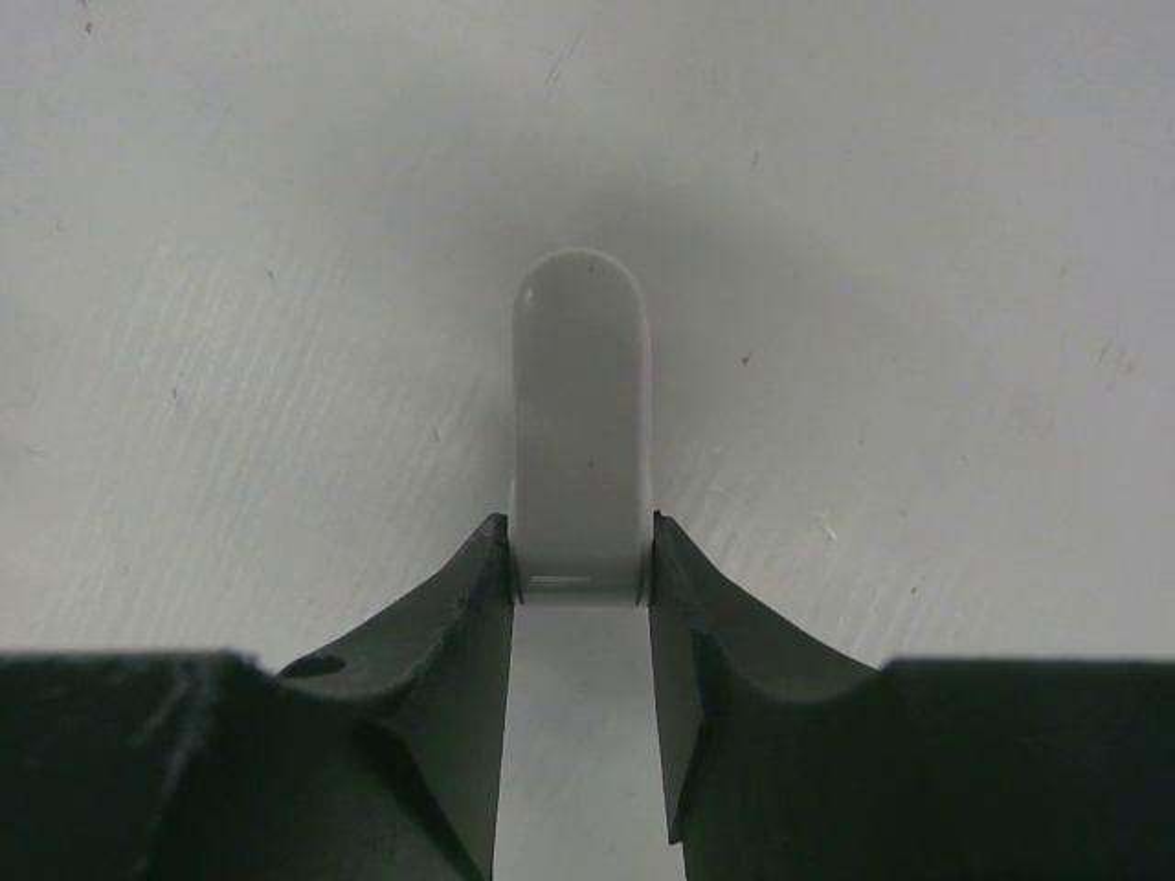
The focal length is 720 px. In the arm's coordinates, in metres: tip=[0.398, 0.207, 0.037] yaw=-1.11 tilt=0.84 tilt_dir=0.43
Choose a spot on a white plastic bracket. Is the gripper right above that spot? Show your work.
White plastic bracket: at (581, 505)
Going straight down, the gripper lands at: (583, 530)
Gap right in the picture ≈ -0.001 m
Gap up in the picture ≈ 0.008 m
Picture right, in the arm's axes = (cos(yaw), sin(yaw)) = (cos(-1.11), sin(-1.11)) = (0.445, -0.896)
Picture up, in the arm's axes = (-sin(yaw), cos(yaw)) = (0.896, 0.445)
Move = gap right × picture right + gap up × picture up = -0.001 × (0.445, -0.896) + 0.008 × (0.896, 0.445) = (0.007, 0.004) m
New position = tip + move = (0.398, 0.207) + (0.007, 0.004) = (0.405, 0.211) m
Distance to move = √(0.007² + 0.004²) = 0.008 m
Lined up (within 0.02 m)? 0.008 < 0.02, so yes
